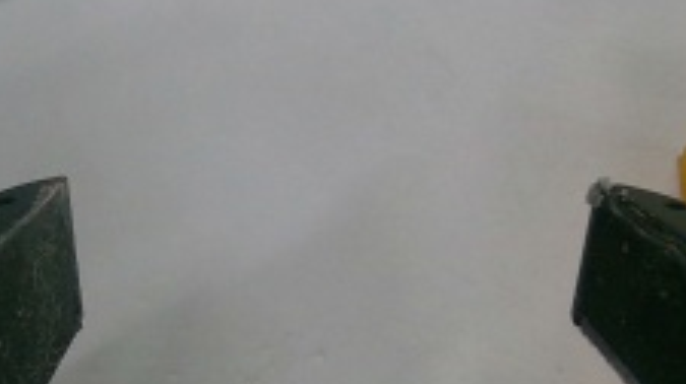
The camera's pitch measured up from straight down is 36°.
